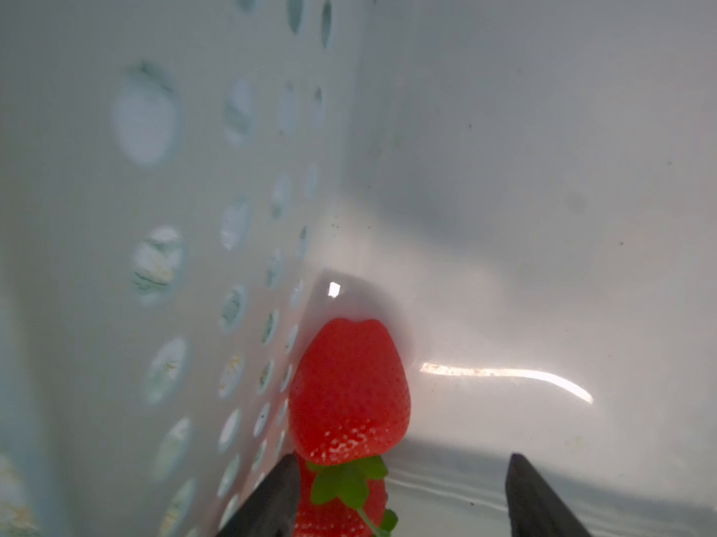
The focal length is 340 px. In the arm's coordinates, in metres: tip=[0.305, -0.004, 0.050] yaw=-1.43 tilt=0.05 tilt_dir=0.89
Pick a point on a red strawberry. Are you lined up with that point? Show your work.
Red strawberry: at (351, 393)
Where the gripper would land: (397, 424)
Error right in the picture ≈ -0.015 m
Error up in the picture ≈ 0.009 m
Picture right, in the arm's axes = (cos(yaw), sin(yaw)) = (cos(-1.43), sin(-1.43)) = (0.140, -0.990)
Picture up, in the arm's axes = (-sin(yaw), cos(yaw)) = (0.990, 0.140)
Move = error right × picture right + error up × picture up = -0.015 × (0.140, -0.990) + 0.009 × (0.990, 0.140) = (0.007, 0.016) m
Target = tip + move = (0.305, -0.004) + (0.007, 0.016) = (0.312, 0.012) m
Distance to move = √(0.007² + 0.016²) = 0.017 m
Lined up (within 0.02 m)? 0.017 < 0.02, so yes
